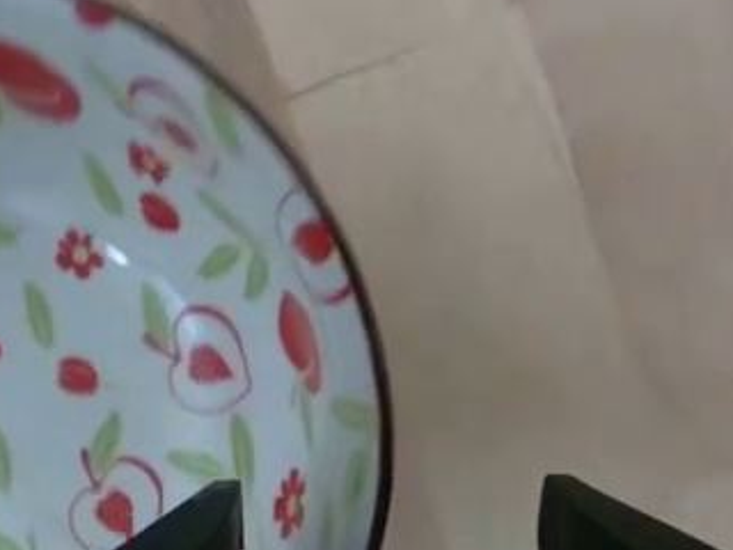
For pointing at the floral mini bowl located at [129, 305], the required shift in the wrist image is up.
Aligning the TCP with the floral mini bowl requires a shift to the left.
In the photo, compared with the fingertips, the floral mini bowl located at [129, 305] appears higher.
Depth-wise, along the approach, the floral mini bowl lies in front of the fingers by 3 cm.
